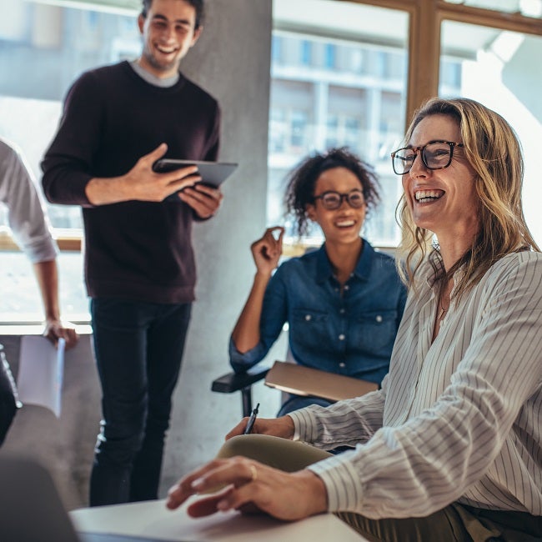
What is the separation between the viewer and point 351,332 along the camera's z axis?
2.35 m

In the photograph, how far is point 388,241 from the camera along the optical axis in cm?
355

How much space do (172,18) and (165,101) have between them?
29cm

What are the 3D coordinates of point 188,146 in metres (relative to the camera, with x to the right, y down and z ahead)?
(-0.29, -0.44, 2.49)

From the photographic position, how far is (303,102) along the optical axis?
3316 millimetres

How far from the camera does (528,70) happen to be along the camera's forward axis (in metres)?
3.66

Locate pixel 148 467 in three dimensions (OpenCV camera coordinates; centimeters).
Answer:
(-44, 71, 254)

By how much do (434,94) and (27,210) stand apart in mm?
2045

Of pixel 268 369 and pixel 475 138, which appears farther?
pixel 268 369

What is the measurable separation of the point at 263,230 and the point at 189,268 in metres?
0.71

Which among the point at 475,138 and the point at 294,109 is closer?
the point at 475,138

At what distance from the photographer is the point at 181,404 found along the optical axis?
305 cm

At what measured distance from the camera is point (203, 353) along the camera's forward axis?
10.0ft

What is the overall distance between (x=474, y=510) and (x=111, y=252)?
5.06ft

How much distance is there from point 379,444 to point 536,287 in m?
0.37

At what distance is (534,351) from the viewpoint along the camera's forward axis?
104 centimetres

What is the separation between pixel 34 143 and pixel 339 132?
143 centimetres

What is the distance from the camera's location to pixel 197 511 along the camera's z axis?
76cm

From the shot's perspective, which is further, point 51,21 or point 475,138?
point 51,21

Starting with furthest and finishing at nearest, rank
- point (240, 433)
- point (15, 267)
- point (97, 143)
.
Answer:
point (15, 267)
point (97, 143)
point (240, 433)

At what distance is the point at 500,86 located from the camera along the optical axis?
3686mm

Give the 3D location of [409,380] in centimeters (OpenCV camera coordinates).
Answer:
(26, 20, 131)

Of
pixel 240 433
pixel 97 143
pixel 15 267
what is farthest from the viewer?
pixel 15 267
